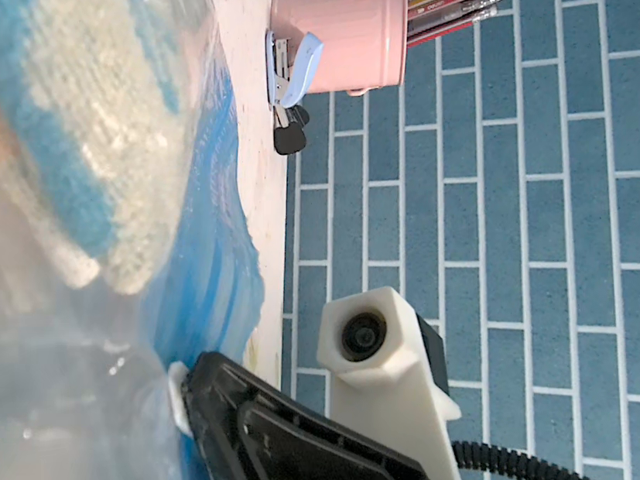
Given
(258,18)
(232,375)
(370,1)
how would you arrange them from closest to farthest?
(232,375) → (258,18) → (370,1)

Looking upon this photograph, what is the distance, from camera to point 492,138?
0.67m

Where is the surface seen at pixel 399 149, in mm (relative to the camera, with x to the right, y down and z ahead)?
(85, -101, 677)

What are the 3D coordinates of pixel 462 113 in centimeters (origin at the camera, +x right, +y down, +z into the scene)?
(15.3, -13.7, 67.8)

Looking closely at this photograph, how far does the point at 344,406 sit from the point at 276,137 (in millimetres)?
342

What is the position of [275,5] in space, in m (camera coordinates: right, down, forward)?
(-0.045, -0.198, 0.479)

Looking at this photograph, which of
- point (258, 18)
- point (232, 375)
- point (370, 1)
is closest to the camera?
point (232, 375)

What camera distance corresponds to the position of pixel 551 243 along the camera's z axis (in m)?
0.65

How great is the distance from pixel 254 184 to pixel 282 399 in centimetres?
27.0

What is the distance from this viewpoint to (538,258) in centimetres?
64.8

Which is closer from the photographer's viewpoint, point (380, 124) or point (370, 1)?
point (370, 1)

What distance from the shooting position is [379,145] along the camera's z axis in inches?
26.73

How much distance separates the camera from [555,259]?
2.120 ft

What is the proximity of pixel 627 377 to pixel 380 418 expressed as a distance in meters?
0.53

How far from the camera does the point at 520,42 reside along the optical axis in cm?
68.5

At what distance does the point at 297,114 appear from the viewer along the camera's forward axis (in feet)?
1.68

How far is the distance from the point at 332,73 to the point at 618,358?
1.312 ft

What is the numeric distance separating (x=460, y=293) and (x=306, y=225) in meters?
0.18

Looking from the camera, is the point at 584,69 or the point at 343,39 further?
the point at 584,69

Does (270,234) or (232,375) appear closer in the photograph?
(232,375)

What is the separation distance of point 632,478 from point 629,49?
1.364ft

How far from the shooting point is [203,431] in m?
0.15

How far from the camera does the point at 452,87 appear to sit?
68.3 centimetres
